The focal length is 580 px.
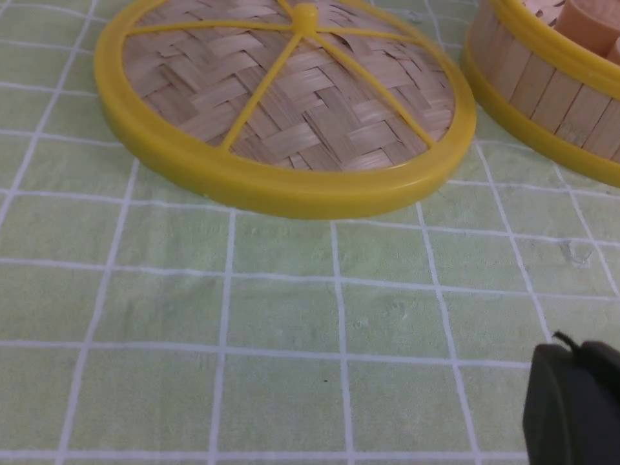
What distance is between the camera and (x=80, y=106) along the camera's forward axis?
0.31 metres

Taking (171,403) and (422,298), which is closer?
(171,403)

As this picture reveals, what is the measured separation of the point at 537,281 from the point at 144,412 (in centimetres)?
18.7

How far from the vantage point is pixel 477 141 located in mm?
354

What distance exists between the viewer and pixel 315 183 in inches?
10.68

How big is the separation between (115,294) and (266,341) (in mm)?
62

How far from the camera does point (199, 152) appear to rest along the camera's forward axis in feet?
0.89

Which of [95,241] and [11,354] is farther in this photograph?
[95,241]

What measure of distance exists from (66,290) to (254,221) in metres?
0.09

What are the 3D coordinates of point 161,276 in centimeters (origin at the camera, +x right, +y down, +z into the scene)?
(-6.0, 1.8, 24.3)

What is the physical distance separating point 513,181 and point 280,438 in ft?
0.68

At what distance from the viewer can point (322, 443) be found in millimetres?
204

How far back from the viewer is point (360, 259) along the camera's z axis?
0.880ft

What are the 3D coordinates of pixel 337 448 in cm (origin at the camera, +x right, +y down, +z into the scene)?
(1.0, 7.6, 20.4)

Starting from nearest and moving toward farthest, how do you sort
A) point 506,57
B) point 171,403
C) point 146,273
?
point 171,403 < point 146,273 < point 506,57

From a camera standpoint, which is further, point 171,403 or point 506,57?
point 506,57

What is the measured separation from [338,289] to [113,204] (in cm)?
10.7

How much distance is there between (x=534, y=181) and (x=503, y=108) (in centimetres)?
6.0

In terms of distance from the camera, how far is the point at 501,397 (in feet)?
0.75

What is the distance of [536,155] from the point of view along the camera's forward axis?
355 mm

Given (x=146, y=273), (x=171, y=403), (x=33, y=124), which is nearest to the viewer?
(x=171, y=403)

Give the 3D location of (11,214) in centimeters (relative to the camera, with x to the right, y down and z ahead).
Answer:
(-12.4, -0.8, 25.2)

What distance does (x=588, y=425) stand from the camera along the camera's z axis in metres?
0.09
